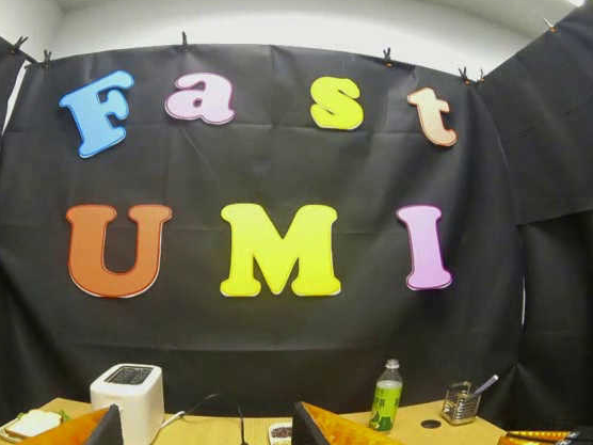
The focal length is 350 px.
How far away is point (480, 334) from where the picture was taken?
90.3 cm

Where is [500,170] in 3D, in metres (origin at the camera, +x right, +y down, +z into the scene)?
(0.820, -0.253, 1.159)

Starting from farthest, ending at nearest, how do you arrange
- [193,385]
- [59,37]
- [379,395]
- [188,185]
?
[59,37], [188,185], [193,385], [379,395]

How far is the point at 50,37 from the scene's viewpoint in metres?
1.075

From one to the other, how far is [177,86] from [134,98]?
15.0cm

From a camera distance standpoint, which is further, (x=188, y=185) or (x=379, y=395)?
(x=188, y=185)

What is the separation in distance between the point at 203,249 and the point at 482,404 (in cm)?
100.3

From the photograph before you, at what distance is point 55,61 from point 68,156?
1.802 feet

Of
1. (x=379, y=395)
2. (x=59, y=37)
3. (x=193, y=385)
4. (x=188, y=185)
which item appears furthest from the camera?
(x=59, y=37)

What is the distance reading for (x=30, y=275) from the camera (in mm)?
738

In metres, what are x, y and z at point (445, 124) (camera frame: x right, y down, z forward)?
(0.592, -0.435, 1.186)

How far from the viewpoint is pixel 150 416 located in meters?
0.519

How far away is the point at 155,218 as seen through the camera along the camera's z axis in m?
0.901

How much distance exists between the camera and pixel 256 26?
4.172 feet

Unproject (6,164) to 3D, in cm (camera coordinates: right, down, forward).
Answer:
(-93.5, -26.2, 81.9)

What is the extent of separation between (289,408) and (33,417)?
679mm

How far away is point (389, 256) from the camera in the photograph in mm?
988

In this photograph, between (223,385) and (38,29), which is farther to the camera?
(38,29)

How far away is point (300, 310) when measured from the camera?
3.022 ft

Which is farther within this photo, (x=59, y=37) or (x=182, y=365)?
(x=59, y=37)

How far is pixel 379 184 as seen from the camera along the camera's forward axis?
3.446 ft

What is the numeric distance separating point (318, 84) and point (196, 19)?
0.689 meters

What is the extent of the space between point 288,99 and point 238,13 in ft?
2.271
